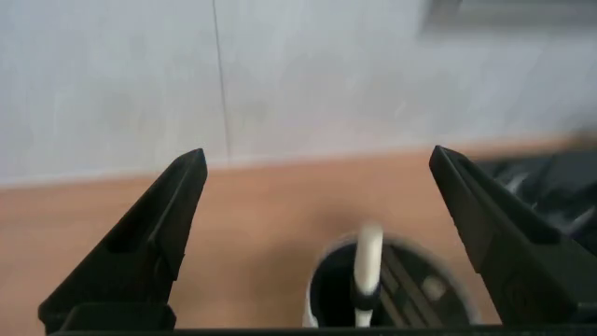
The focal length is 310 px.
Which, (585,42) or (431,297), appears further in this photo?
(585,42)

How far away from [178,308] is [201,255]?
0.099 m

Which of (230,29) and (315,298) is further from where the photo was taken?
(230,29)

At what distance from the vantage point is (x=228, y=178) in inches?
27.50

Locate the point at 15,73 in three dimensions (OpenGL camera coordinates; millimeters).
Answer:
(-514, 174, -540)

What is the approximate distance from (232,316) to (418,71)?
685 mm

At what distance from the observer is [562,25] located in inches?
25.58

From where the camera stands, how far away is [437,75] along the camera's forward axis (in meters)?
0.774

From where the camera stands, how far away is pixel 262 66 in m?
0.649

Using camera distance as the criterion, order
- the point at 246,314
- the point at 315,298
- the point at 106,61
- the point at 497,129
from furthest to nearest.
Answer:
1. the point at 497,129
2. the point at 106,61
3. the point at 246,314
4. the point at 315,298

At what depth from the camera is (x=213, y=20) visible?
0.569 meters

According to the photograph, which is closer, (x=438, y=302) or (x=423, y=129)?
(x=438, y=302)

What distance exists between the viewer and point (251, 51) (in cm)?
62.3

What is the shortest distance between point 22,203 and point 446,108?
1.014 metres

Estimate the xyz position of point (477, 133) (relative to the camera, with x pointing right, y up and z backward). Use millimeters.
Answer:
(534, 110, -897)

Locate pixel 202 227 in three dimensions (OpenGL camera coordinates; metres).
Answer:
(-0.183, -0.110, -0.577)

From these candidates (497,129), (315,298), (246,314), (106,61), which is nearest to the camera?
(315,298)

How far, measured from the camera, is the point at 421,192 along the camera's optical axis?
2.421ft

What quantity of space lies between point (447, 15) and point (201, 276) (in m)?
0.727

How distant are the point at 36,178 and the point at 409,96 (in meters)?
0.902

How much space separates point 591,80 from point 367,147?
0.521 metres

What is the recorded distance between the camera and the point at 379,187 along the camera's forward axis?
2.415 feet

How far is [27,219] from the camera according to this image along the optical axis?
0.546 m
